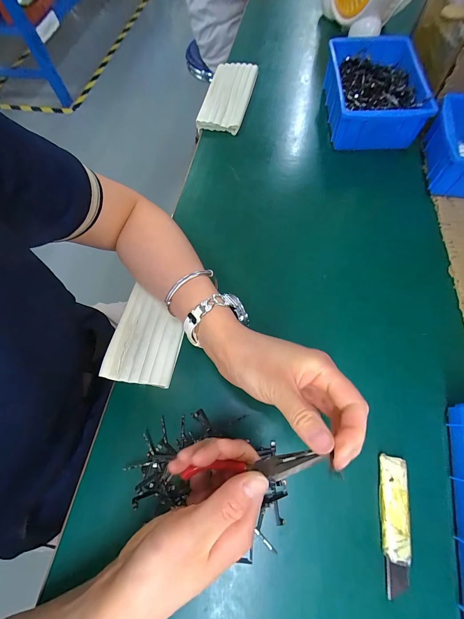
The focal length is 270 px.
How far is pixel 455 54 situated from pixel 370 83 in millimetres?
103

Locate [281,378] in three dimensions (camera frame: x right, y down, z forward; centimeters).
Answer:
(3.8, 5.2, 20.3)

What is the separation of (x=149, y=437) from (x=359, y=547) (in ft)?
0.739

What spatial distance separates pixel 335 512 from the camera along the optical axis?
260 mm

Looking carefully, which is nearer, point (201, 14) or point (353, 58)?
point (353, 58)

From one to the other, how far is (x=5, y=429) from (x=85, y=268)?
15.20 inches

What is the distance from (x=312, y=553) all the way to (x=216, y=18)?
4.689 ft

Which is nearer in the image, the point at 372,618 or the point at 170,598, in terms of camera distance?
the point at 170,598

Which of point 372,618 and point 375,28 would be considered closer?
point 372,618

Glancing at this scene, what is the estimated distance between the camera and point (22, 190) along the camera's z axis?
20.5cm

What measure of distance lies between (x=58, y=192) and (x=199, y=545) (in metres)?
0.290

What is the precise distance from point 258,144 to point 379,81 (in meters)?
0.204

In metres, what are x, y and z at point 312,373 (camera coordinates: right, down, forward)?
(0.062, 0.049, 0.204)

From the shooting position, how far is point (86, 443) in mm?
349

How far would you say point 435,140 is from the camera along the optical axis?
1.249ft

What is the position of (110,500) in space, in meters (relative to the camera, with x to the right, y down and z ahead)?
(-0.121, 0.190, 0.266)

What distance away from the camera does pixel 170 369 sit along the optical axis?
303mm

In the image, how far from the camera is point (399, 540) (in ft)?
0.778

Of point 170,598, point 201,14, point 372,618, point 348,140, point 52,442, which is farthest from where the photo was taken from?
point 201,14

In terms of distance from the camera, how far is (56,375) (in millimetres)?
270

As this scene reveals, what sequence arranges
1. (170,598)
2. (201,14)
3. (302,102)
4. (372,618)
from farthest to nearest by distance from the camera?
(201,14), (302,102), (372,618), (170,598)

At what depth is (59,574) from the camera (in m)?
0.235

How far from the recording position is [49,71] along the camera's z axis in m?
1.842
